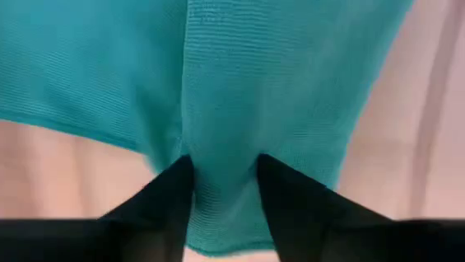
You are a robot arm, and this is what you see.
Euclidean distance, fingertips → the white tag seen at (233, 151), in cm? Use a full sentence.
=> This image doesn't seem to have a white tag in it.
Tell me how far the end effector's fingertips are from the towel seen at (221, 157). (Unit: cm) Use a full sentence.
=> The separation between the fingertips and the towel seen at (221, 157) measures 0.9 cm.
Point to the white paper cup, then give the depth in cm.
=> I don't see the white paper cup anywhere in the frame.
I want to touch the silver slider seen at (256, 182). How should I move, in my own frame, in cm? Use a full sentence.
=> I can't find the silver slider in this picture.
